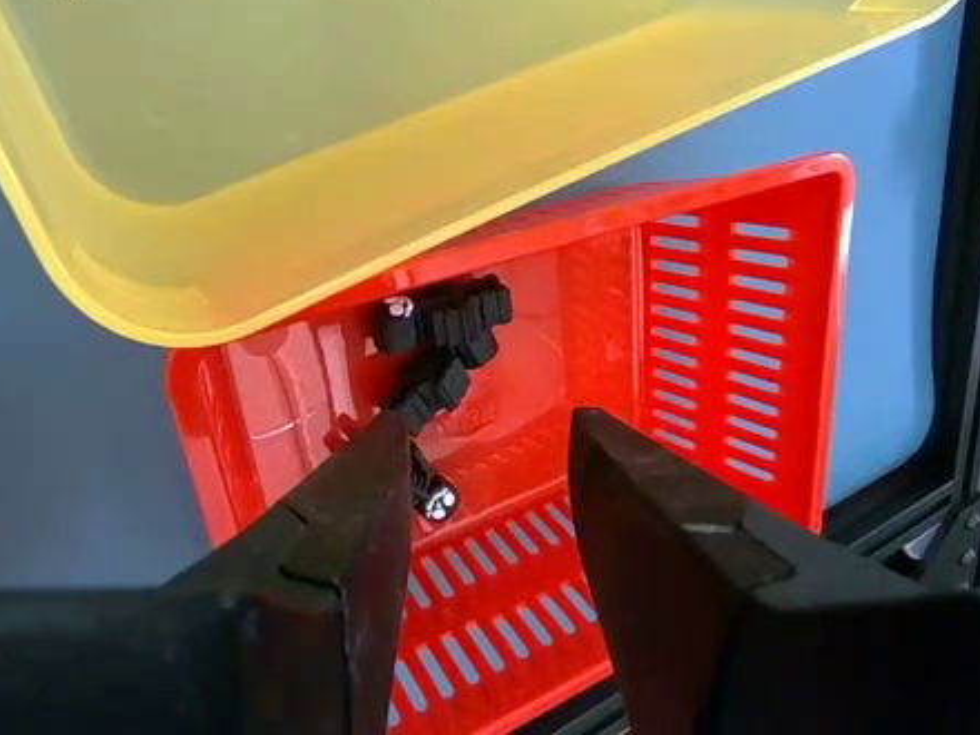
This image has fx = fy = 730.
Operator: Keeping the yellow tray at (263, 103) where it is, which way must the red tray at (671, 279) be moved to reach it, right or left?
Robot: left
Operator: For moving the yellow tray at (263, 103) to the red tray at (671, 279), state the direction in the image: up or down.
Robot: down
